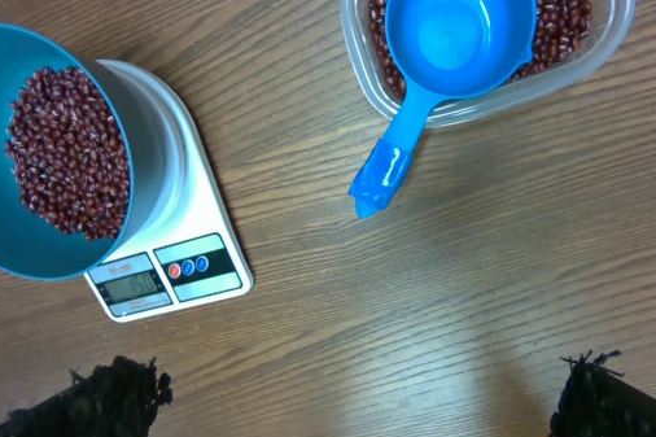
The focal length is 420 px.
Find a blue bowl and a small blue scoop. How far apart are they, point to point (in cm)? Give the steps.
Blue bowl: at (0, 52), depth ≈ 28.3 cm
Small blue scoop: at (459, 39), depth ≈ 26.5 cm
Gap in the image plane ≈ 30.7 cm
Depth gap = 28.3 − 26.5 = 1.8 cm
Distance = √(gap in the image plane² + depth gap²) = √(30.7² + 1.8²) = 30.8 cm
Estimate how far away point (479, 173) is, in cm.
33.3
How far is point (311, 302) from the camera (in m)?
0.382
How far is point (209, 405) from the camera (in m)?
0.427
